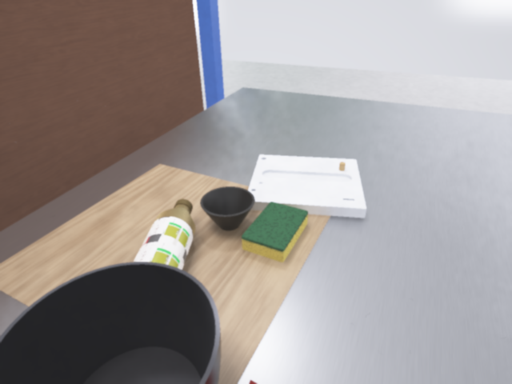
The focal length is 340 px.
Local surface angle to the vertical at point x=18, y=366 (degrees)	6
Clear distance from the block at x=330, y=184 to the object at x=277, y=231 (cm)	0.8
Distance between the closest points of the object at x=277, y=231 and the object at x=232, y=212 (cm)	1.5
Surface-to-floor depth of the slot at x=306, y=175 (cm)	0.7
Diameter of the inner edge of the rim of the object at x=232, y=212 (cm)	8.3
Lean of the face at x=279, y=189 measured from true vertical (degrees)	90
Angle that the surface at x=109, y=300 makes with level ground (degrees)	83
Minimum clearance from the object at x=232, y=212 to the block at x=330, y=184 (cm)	1.9
